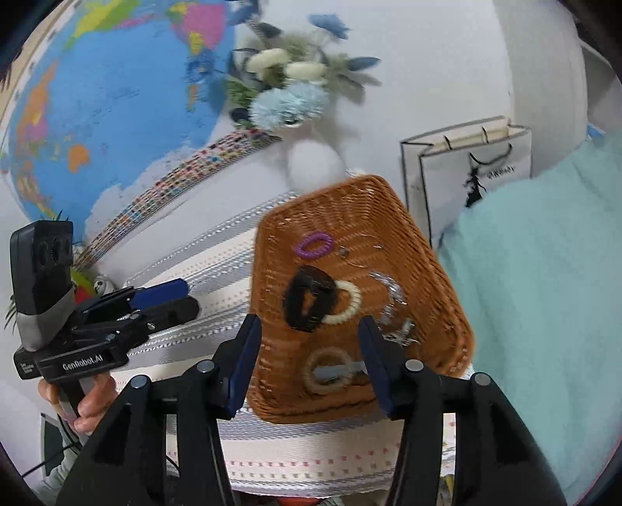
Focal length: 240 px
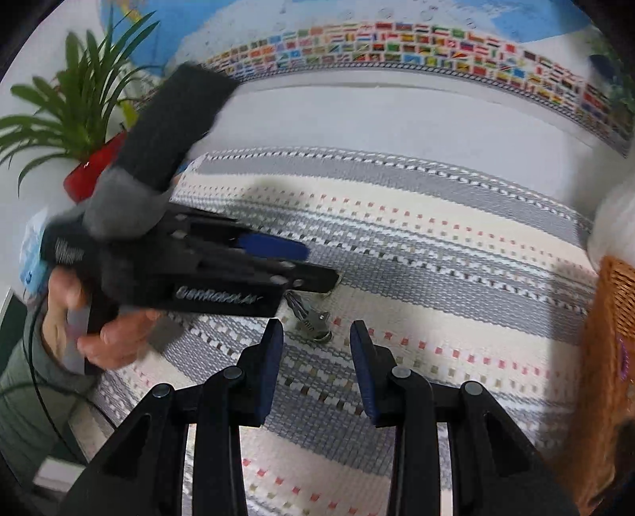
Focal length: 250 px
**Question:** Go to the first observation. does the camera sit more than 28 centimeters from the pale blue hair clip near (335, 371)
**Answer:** No.

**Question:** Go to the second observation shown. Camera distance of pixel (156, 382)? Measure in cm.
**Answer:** Looks like 16.0 centimeters.

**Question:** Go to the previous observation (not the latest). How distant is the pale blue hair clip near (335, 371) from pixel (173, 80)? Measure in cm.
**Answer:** Straight line: 51.6 centimeters.

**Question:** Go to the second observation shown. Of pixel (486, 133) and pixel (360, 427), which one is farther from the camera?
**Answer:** It's pixel (486, 133).

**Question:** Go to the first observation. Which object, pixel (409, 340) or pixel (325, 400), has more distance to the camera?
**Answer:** I think pixel (409, 340).

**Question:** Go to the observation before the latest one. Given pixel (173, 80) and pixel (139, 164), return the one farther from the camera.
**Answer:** Pixel (139, 164) is further.

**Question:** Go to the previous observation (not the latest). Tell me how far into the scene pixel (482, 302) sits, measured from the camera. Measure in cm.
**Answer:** 20.0 centimeters from the camera.

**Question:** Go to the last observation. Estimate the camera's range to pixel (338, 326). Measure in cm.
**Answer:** Around 17.2 centimeters.

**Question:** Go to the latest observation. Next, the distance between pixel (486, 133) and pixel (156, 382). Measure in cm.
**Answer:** Roughly 41.4 centimeters.

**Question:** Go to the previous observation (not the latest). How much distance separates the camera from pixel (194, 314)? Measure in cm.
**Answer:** The camera is 15.9 centimeters from pixel (194, 314).

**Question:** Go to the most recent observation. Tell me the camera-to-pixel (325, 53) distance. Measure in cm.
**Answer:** That's 20.5 centimeters.

